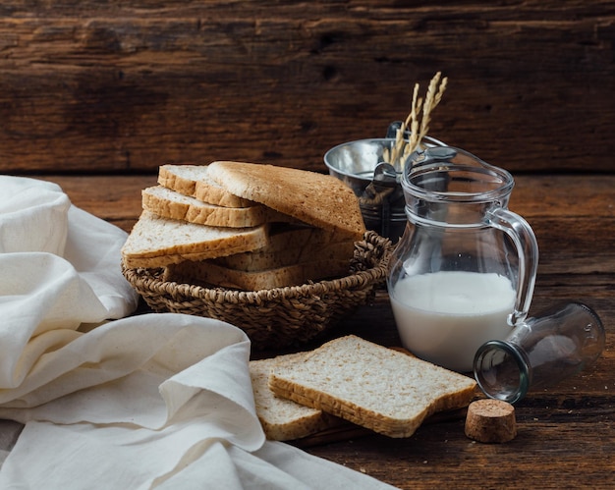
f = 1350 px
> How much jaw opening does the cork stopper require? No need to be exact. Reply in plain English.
It's about 0.04 m across.
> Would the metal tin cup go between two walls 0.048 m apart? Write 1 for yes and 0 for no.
0
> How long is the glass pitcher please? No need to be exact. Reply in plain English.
Best guess, 0.17 m.
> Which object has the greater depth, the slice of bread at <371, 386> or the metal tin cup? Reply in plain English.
That's the metal tin cup.
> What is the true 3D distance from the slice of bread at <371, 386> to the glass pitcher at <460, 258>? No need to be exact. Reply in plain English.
Just about 0.14 m.
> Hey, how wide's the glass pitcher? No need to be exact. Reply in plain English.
Something like 0.11 m.
